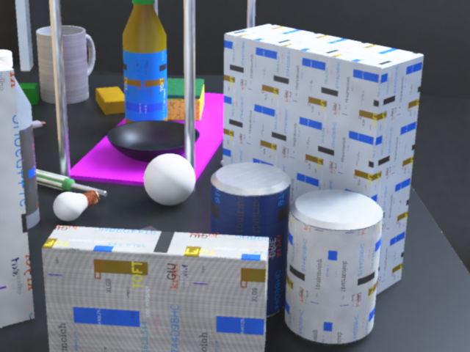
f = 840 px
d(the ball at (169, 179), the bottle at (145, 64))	26 centimeters
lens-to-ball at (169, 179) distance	91 centimeters
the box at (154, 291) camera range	64 centimeters
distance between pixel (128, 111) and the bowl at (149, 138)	7 centimeters
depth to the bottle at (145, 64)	111 centimeters
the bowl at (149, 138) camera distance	110 centimeters
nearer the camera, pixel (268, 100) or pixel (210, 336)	pixel (210, 336)
